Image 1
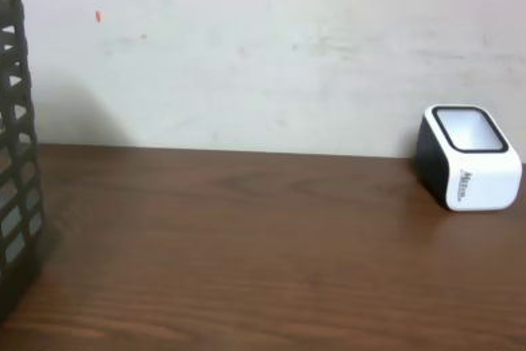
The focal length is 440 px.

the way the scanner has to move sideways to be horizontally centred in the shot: left.
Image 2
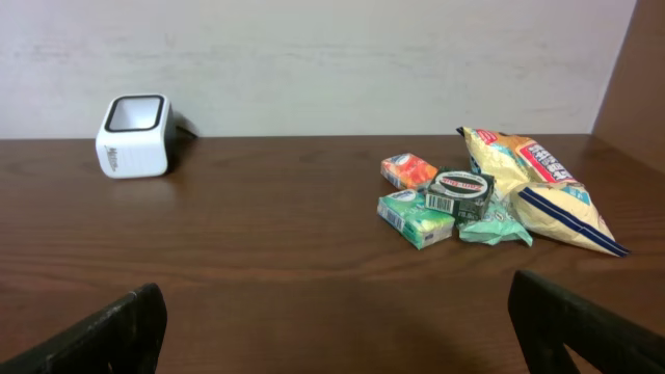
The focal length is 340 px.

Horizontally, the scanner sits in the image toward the left.
